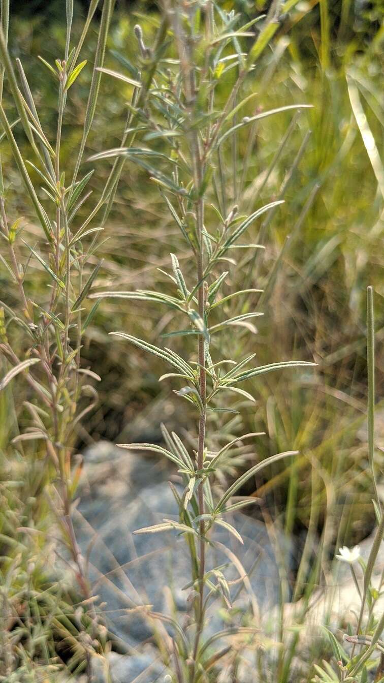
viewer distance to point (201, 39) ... 15.2in
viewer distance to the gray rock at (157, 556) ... 28.8in
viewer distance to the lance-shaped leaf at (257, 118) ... 16.0in
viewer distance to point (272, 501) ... 32.4in
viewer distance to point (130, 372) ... 35.9in
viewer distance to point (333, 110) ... 39.0in
